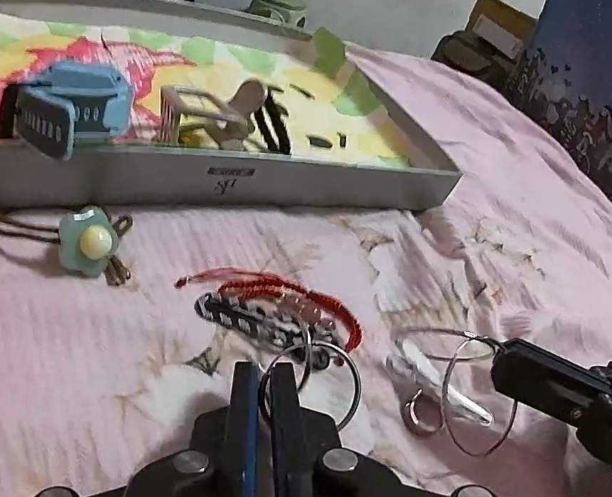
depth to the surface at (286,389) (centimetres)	10.9
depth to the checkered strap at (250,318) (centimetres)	16.2
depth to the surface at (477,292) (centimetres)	24.4
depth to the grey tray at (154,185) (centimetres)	18.4
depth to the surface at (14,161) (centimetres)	14.1
